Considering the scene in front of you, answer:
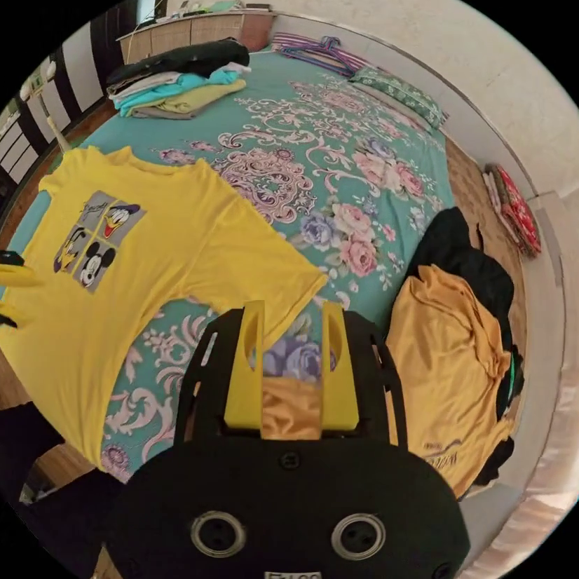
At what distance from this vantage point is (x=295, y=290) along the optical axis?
1.039ft

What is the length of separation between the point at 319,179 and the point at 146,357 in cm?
47.1

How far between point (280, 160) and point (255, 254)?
9.67 inches

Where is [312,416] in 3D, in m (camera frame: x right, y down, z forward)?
(0.033, 0.179, 0.243)

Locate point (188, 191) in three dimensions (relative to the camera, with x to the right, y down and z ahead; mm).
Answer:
(-186, -186, 322)

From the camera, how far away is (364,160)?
470 mm

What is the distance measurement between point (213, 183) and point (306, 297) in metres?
0.276

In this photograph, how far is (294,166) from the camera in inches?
15.67

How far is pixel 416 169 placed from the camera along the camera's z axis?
53.7cm

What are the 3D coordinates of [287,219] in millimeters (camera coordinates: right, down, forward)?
(-4, -127, 351)

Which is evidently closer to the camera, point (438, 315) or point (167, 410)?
point (167, 410)

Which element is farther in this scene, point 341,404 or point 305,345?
point 305,345

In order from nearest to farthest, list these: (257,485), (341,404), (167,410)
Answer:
(257,485), (341,404), (167,410)

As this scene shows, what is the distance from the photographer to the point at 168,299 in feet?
0.880

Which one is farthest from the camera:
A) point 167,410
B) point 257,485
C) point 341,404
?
point 167,410

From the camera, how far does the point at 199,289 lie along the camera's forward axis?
0.283 metres

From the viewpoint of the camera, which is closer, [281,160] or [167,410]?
[167,410]

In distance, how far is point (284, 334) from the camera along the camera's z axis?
0.297 meters

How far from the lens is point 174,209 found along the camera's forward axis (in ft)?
1.007

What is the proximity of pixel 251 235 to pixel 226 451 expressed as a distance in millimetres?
318

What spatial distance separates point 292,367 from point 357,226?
0.991ft

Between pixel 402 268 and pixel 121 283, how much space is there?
0.537 m

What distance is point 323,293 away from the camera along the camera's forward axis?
0.329 metres
